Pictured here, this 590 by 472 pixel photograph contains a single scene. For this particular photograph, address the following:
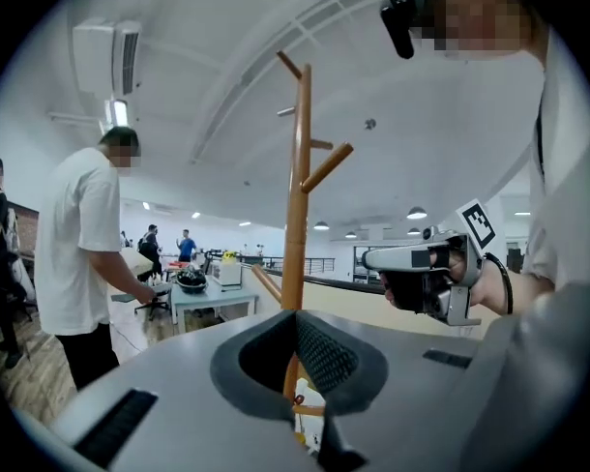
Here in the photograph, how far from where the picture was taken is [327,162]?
181 millimetres

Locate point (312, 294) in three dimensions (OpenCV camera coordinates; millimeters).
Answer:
(136, 442, 1048)

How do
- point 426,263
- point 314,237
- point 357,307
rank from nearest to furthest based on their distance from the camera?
1. point 426,263
2. point 357,307
3. point 314,237

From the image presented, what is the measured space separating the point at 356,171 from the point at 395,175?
1.119 meters

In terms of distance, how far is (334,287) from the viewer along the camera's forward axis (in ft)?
3.090

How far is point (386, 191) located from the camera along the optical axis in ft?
13.796

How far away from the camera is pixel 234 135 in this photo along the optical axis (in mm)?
2626

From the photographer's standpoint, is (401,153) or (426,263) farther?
(401,153)

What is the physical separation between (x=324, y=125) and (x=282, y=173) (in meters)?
1.923

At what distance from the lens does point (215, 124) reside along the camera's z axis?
2.172 metres

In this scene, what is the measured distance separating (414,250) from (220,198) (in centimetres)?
452.9

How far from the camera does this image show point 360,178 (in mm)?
3809

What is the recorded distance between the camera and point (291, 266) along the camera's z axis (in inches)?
7.74

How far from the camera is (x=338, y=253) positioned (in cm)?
781.4

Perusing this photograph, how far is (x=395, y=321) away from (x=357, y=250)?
7.478m

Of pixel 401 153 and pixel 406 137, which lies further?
pixel 401 153

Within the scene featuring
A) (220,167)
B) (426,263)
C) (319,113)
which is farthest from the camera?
(220,167)

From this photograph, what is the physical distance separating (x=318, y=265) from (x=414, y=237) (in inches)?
198.59

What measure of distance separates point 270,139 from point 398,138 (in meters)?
2.681

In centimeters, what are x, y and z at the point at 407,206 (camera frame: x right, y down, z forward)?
(435.3, -115.5, 479.0)

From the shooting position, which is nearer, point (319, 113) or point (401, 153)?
point (319, 113)

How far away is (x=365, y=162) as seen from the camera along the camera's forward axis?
3.177 meters

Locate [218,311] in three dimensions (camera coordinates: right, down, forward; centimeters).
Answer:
(-126.4, 125.2, 206.2)
